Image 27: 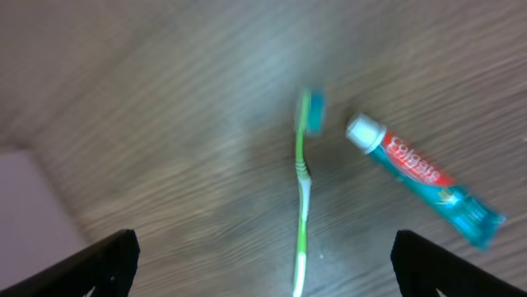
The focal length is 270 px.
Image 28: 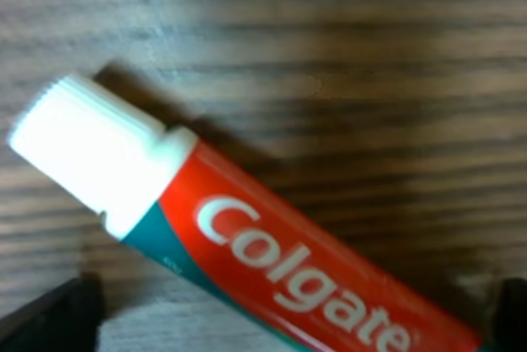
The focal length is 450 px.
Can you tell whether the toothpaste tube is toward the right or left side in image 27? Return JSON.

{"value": "right"}

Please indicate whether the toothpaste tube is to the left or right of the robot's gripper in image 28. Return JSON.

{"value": "left"}

